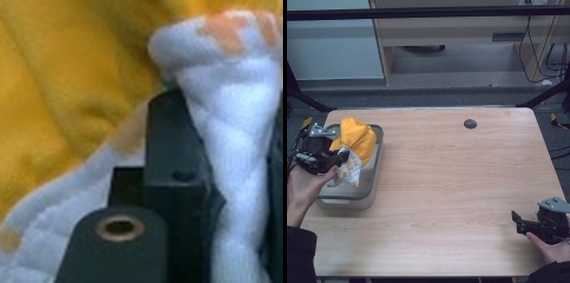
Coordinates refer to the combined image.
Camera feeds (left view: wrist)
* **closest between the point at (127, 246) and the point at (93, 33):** The point at (127, 246).
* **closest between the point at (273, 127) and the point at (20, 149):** The point at (273, 127).
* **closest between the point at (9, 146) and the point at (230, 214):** The point at (230, 214).
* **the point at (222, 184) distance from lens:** 0.088 m.
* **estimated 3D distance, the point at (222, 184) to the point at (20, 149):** 0.069 m.
